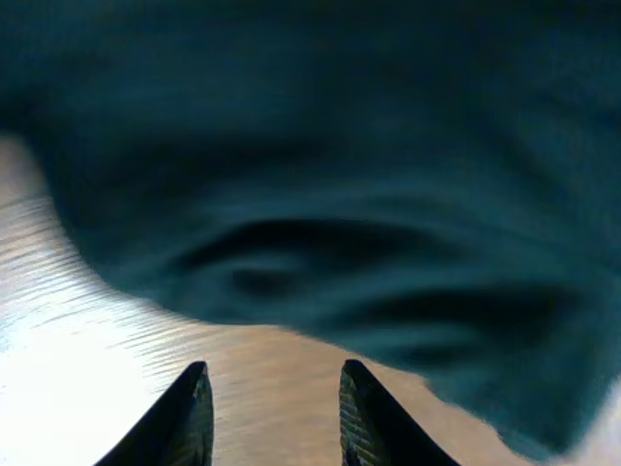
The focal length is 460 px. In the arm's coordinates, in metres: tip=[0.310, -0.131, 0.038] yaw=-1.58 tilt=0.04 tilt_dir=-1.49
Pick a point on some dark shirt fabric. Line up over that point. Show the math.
Dark shirt fabric: at (388, 160)
Spot straight below the gripper: (270, 270)
Offset right in the image ≈ 0.032 m
Offset up in the image ≈ 0.033 m
Image right, in the arm's axes = (cos(yaw), sin(yaw)) = (cos(-1.58), sin(-1.58)) = (-0.009, -1.000)
Image up, in the arm's axes = (-sin(yaw), cos(yaw)) = (1.000, -0.009)
Move = offset right · image right + offset up · image up = 0.032 · (-0.009, -1.000) + 0.033 · (1.000, -0.009) = (0.033, -0.032) m
New position = tip + move = (0.310, -0.131) + (0.033, -0.032) = (0.343, -0.163) m
Distance to move = √(0.033² + (-0.032)²) = 0.046 m
Lined up already (within 0.02 m)? 0.046 ≥ 0.02, so no
